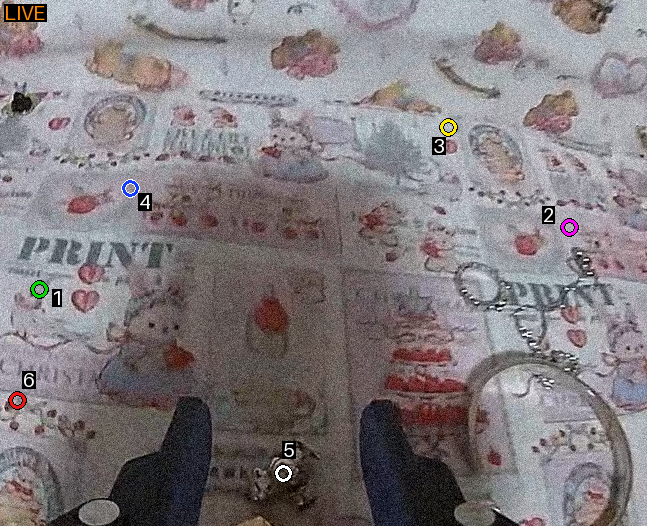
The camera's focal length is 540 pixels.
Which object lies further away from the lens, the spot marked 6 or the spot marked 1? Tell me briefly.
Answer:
It would be the spot marked 1.
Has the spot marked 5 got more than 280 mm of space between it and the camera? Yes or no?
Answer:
No.
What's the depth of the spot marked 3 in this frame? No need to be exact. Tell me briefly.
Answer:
244 mm or so.
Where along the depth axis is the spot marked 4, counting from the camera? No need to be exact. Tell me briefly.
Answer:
It's about 188 mm away.
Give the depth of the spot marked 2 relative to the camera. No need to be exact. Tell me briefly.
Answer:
Estimated at 221 mm.
